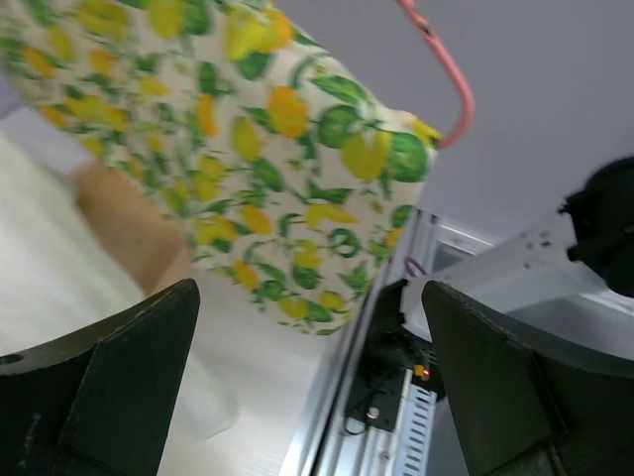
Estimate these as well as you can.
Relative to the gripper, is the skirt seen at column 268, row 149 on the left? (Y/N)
Y.
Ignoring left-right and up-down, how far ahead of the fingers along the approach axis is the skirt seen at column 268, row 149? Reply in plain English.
Measured along the approach axis, the fingertips are short of the skirt seen at column 268, row 149 by 0.079 meters.
